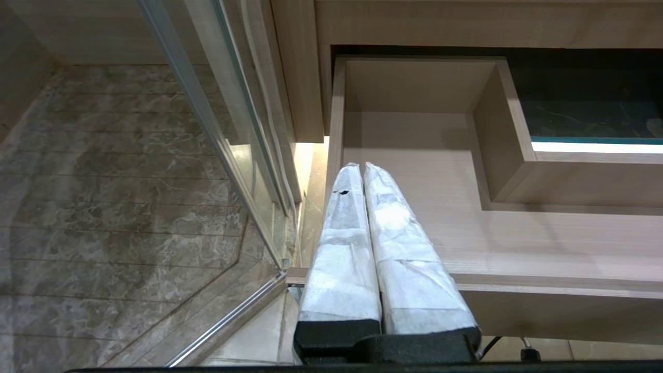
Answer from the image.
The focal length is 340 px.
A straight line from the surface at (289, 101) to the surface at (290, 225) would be 28 cm long.
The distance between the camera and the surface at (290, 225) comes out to 75 cm.
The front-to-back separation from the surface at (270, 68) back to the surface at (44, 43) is 58 cm.
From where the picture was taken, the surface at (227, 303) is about 67 cm away.
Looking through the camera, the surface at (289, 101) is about 59 cm away.
